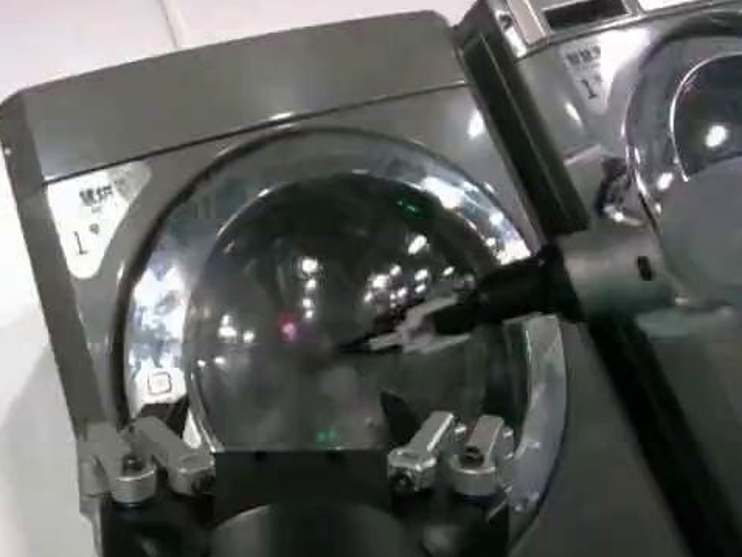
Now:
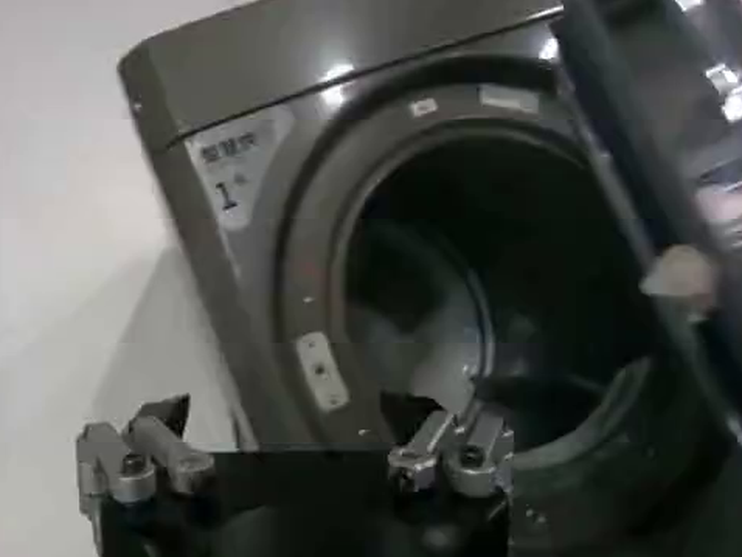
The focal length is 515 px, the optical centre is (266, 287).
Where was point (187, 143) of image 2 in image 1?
[49, 190]
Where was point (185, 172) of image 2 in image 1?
[45, 219]
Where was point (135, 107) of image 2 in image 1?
[6, 153]
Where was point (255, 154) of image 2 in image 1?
[111, 205]
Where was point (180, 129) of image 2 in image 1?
[46, 177]
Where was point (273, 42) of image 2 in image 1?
[143, 102]
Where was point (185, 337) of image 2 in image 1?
hidden
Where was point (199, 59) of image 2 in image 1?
[69, 113]
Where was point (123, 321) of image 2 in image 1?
[35, 351]
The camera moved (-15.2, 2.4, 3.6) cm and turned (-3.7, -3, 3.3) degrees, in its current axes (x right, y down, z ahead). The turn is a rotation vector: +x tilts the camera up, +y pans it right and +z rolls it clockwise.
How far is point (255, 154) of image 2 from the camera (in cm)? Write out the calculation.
Same point in image 1: (111, 205)
Lens distortion: small
With the camera's turn undone = (111, 205) rotated by (3.7, 3, -3.3) degrees = (133, 180)
Parallax in x = 133 - 255 = -122 px
Pixels from centre = 133 - 266 = -133 px
Depth = (focal length * move right - pixels from centre * move ahead) / parallax = (515 * (-15.2) - (-133) * 3.6) / (-122) = (-7828 - (-478.8)) / (-122) = -7349.2 / (-122) = 60.2 cm
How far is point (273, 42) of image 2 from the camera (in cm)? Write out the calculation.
Same point in image 1: (143, 102)
Lens distortion: small
With the camera's turn undone = (143, 102) rotated by (3.7, 3, -3.3) degrees = (157, 73)
Parallax in x = 157 - 273 = -116 px
Pixels from centre = 157 - 266 = -109 px
Depth = (focal length * move right - pixels from centre * move ahead) / parallax = (515 * (-15.2) - (-109) * 3.6) / (-116) = (-7828 - (-392.4)) / (-116) = -7435.6 / (-116) = 64.1 cm
